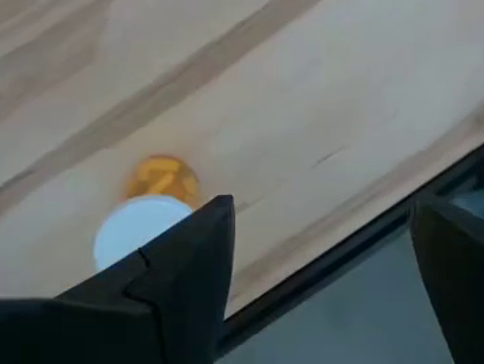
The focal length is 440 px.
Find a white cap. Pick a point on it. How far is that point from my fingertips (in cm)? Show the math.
Where the fingertips would meet: pixel (323, 215), depth ≈ 11.0 cm
White cap: pixel (148, 214), depth ≈ 17.2 cm
Forward = object depth - fingertip depth = 17.2 - 11.0 = 6.2 cm
Right of the fingertips ≈ -6.3 cm
Down from the fingertips ≈ 1.1 cm
Straight-line distance = √(forward² + right² + down²) = √(6.2² + (-6.3)² + 1.1²) = 8.9 cm
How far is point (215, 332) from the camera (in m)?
0.088
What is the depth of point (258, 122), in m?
0.238
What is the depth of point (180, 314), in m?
0.067
